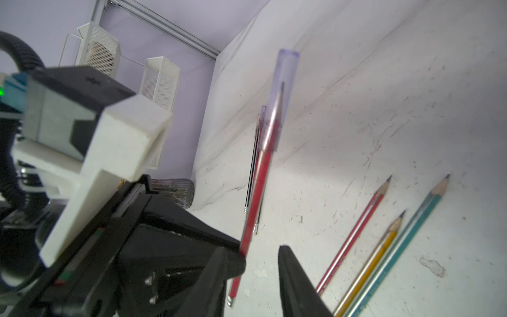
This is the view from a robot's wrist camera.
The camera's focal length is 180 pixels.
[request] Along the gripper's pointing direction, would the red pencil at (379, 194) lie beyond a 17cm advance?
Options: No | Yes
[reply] No
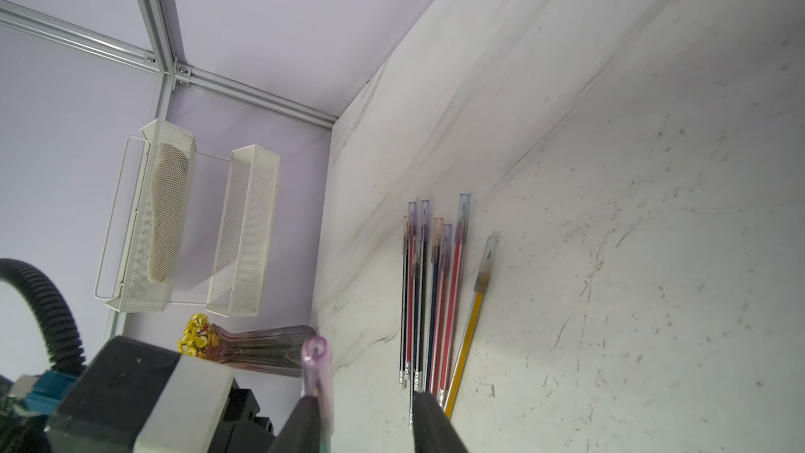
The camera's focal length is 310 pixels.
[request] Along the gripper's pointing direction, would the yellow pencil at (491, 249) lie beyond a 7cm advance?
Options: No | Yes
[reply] Yes
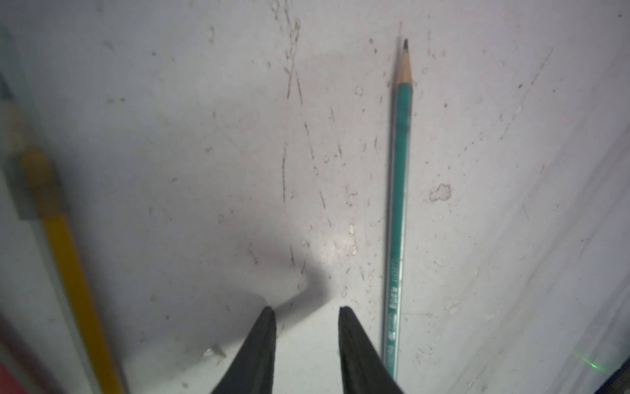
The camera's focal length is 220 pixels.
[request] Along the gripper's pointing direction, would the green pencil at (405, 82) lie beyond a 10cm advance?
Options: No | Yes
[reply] No
